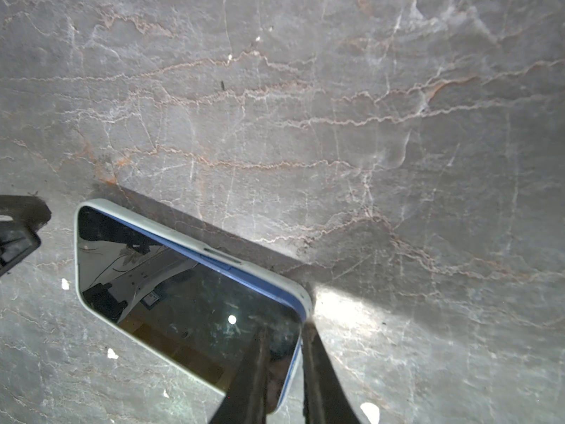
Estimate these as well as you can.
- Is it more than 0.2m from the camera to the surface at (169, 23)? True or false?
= false
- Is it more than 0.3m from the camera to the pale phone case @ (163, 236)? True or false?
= false
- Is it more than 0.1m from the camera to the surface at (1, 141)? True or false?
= true
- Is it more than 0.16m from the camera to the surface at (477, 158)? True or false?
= false
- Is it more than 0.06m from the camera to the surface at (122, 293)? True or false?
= true
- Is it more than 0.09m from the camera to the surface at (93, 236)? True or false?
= true
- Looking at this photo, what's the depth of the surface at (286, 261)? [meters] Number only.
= 0.124
